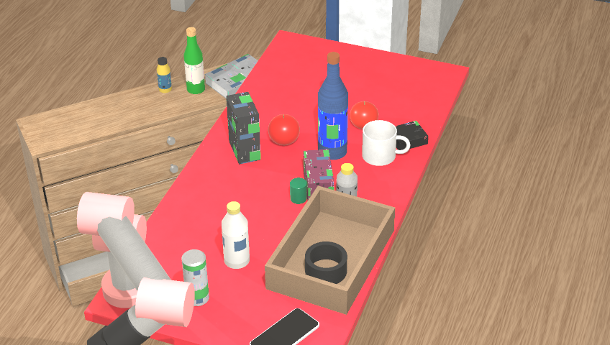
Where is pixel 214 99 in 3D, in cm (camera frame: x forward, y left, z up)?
(382.0, 29.4, 23.7)

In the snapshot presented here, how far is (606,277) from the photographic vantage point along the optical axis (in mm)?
4023

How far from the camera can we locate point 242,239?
8.803 feet

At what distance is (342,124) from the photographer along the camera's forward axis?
117.01 inches

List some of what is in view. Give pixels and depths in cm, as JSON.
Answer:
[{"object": "box", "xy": [411, 135], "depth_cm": 306.6}]

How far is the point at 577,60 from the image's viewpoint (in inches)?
197.22

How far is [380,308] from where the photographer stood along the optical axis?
12.857ft

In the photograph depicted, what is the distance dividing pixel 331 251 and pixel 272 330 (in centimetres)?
26.1

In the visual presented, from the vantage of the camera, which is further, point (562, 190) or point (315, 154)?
point (562, 190)

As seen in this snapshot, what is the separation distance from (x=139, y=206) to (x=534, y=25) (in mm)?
2193

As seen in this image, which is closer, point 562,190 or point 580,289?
point 580,289

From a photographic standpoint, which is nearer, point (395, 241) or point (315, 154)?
point (315, 154)

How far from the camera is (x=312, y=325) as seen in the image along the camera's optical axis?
2.588 m

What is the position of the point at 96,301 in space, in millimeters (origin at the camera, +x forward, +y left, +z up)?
(2660, 472, -292)

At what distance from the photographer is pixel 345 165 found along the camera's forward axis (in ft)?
9.351

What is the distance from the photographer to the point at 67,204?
3.763m

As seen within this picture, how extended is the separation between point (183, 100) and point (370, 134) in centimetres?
95.9

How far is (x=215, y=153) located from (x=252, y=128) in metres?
0.154
